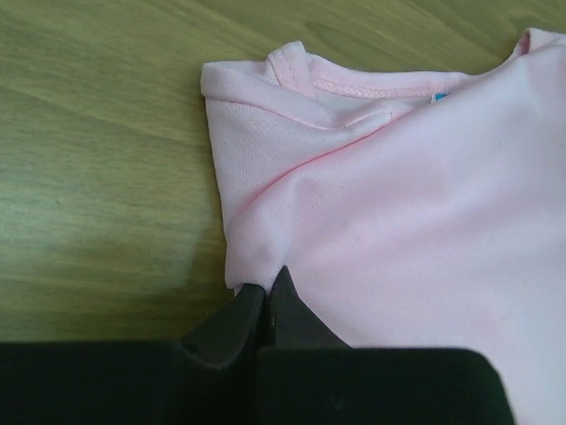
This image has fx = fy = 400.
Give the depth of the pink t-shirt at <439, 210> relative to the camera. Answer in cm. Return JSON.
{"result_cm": 18.2}
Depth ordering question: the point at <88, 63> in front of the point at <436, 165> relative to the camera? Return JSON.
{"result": true}
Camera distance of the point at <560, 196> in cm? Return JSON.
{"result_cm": 22.1}
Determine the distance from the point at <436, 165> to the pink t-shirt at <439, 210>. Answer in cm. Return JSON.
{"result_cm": 2.1}
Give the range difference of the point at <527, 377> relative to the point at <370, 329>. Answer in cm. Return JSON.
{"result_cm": 2.7}
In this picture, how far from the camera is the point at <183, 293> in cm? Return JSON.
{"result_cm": 14.1}
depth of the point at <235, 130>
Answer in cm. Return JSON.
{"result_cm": 14.6}
